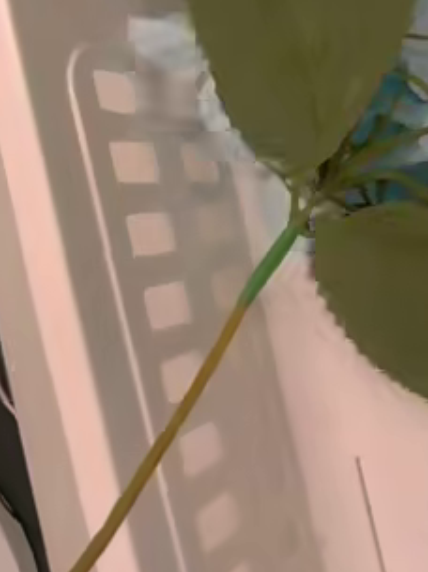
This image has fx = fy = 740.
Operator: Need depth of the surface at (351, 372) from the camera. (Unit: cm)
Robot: 29.3 centimeters
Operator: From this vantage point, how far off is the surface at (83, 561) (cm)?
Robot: 22.7 centimeters
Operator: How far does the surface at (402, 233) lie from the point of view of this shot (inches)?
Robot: 9.7 inches
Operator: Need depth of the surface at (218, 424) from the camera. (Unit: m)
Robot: 0.268 meters
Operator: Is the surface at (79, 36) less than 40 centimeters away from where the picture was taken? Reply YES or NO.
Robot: YES
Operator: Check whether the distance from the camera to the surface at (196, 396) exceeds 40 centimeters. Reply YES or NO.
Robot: NO
